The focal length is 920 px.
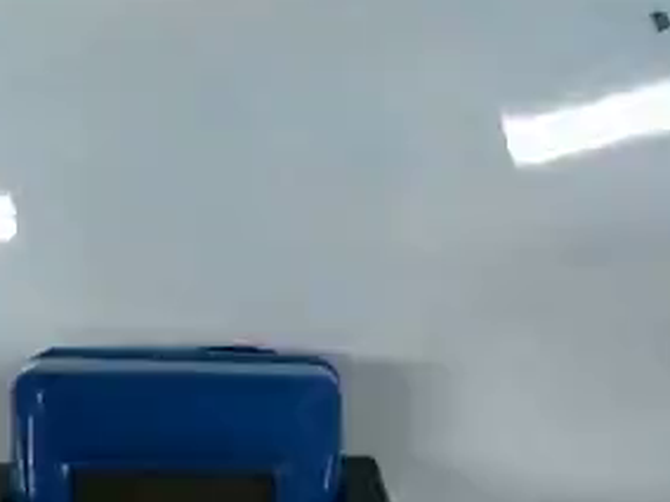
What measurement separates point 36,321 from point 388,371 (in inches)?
2.67

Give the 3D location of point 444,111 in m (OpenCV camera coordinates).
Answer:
(0.020, -0.026, 0.172)

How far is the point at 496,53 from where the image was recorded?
0.564 ft

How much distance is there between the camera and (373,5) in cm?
17.3

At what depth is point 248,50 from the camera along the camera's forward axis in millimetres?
174

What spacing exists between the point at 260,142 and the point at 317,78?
0.016m

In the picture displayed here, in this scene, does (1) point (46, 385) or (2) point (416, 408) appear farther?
(2) point (416, 408)

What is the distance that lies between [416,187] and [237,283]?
0.038m

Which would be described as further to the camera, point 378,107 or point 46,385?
point 378,107

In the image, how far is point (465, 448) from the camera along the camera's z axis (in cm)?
17.1

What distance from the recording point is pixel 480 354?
17.1cm

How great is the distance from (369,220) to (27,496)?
77 mm

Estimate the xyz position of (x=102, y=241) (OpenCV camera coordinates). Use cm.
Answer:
(-4.5, -0.2, 17.4)

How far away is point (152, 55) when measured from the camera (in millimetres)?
174

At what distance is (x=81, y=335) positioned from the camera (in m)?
0.174

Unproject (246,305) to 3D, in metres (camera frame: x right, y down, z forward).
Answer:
(-0.017, 0.010, 0.173)

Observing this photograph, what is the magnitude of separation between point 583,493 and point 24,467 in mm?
97

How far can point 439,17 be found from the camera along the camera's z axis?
0.566ft

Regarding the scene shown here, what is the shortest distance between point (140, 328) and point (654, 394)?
3.69 inches

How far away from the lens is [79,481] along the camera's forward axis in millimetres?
131
